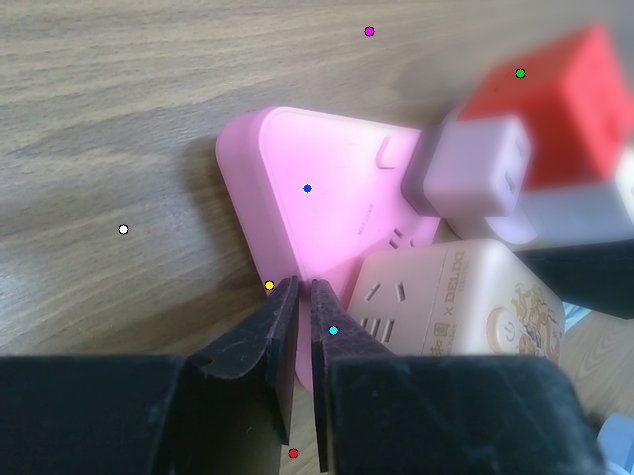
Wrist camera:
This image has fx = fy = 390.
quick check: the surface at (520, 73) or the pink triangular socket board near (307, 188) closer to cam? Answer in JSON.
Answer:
{"estimate": "pink triangular socket board near (307, 188)"}
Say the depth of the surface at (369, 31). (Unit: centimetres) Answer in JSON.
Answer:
{"estimate_cm": 22.5}
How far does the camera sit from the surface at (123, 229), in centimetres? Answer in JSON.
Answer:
{"estimate_cm": 15.1}
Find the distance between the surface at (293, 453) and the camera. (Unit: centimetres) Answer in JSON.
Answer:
{"estimate_cm": 18.9}
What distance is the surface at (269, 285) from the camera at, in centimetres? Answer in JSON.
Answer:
{"estimate_cm": 16.3}
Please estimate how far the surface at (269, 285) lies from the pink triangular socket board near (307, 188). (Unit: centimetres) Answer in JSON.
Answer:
{"estimate_cm": 4.5}
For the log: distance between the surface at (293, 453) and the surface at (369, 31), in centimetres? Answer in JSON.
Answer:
{"estimate_cm": 23.4}
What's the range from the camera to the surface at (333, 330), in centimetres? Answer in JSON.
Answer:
{"estimate_cm": 9.2}
